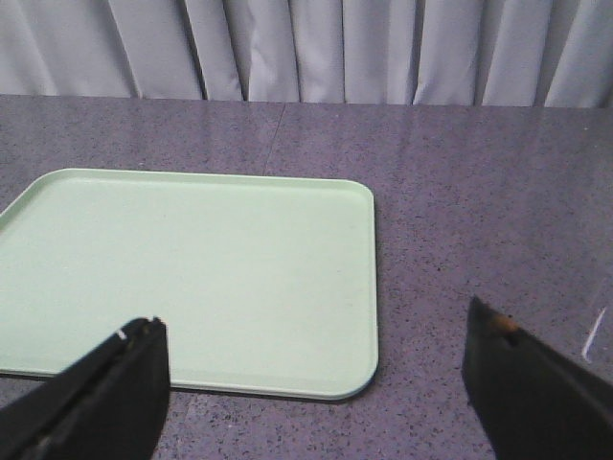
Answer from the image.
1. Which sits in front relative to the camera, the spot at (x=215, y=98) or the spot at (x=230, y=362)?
the spot at (x=230, y=362)
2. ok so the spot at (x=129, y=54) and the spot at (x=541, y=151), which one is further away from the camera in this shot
the spot at (x=129, y=54)
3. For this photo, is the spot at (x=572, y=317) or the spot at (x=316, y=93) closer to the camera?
the spot at (x=572, y=317)
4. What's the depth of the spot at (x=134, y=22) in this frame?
around 26.4 in
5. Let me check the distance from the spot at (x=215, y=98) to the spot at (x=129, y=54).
around 5.3 in
